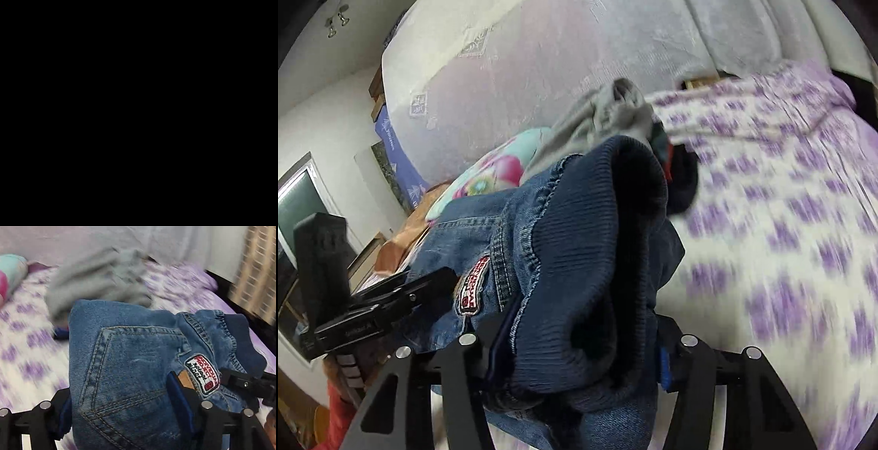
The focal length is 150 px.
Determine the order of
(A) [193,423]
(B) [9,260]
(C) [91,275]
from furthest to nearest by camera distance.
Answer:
(B) [9,260] → (C) [91,275] → (A) [193,423]

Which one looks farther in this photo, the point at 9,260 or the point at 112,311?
the point at 9,260

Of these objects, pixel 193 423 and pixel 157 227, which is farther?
pixel 157 227

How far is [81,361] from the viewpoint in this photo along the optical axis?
0.10 meters

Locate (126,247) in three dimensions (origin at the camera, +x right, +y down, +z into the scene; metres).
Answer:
(-0.047, -0.411, 0.611)

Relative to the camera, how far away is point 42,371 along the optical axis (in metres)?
0.24

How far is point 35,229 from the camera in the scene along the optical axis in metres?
0.42

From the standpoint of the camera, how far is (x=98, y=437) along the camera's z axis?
7.4 centimetres

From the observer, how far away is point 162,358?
0.423 ft

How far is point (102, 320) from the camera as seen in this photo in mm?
119

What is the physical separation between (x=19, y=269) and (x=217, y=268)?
1087 mm

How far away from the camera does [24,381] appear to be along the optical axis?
20.6 centimetres

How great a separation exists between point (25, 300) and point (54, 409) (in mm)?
498

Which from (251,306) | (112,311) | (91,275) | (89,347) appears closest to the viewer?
(89,347)

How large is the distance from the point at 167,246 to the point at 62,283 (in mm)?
622

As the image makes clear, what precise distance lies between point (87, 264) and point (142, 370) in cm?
28.9

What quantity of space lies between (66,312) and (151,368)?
222 millimetres

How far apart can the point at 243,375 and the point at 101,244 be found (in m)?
0.68

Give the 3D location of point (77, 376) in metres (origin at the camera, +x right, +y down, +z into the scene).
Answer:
(-0.038, 0.025, 0.089)

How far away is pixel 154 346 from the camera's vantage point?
0.426 ft

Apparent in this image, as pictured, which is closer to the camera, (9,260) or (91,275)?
(91,275)

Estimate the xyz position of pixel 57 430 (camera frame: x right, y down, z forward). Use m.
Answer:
(-0.039, 0.046, 0.058)

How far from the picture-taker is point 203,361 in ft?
0.46
